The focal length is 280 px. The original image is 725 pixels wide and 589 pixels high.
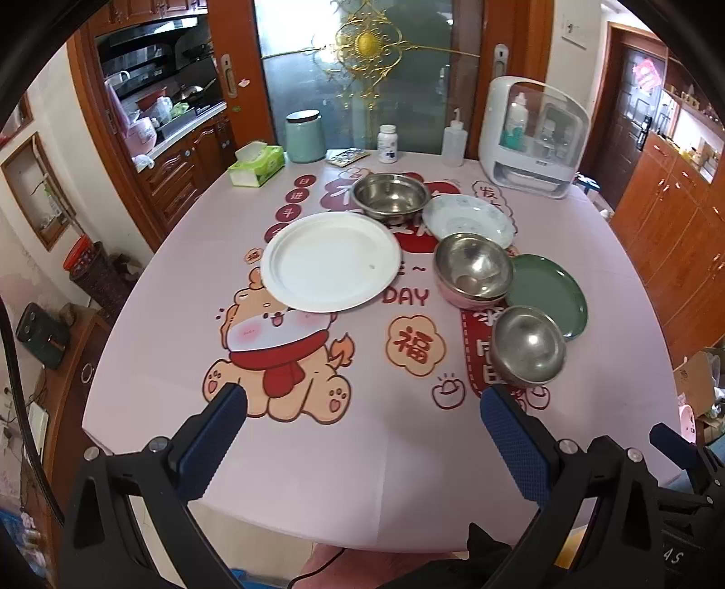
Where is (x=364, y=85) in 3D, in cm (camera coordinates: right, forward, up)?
(0.9, 59.4, 61.8)

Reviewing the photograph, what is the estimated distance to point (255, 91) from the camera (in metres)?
0.60

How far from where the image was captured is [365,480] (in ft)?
0.89

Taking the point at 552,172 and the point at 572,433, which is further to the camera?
the point at 552,172

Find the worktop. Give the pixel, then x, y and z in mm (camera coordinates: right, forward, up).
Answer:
(150, 344), at (-364, 378, -63)

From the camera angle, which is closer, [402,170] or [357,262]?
[357,262]

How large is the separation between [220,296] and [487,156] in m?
0.68

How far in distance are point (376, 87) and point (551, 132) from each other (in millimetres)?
482

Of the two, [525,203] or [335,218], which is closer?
[335,218]

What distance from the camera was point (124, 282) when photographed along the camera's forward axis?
1106mm

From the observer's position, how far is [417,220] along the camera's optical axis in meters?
0.52

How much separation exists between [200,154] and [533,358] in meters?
1.97

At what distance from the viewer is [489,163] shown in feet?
1.90

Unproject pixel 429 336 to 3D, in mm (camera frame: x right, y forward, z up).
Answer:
(95, 375, -41)

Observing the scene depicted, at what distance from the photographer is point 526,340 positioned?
1.059ft

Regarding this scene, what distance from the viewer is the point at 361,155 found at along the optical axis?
69.7cm

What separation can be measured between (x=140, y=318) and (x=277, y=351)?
310mm

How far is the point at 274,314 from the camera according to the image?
0.41 metres
